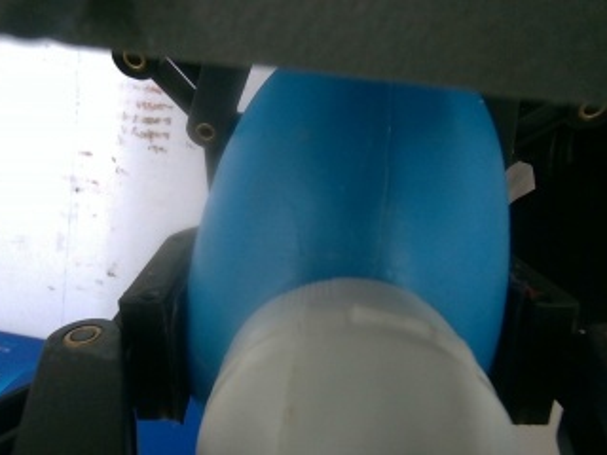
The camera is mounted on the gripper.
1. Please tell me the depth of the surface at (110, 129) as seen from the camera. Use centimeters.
That's 32 centimeters.
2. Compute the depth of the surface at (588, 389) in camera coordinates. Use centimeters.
Roughly 7 centimeters from the viewpoint.
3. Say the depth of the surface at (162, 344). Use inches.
It's about 3 inches away.
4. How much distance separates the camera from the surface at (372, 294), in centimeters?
The surface at (372, 294) sits about 6 centimeters away.
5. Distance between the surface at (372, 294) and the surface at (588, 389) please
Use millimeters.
Just about 37 millimeters.
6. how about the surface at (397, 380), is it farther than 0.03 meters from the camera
Yes.
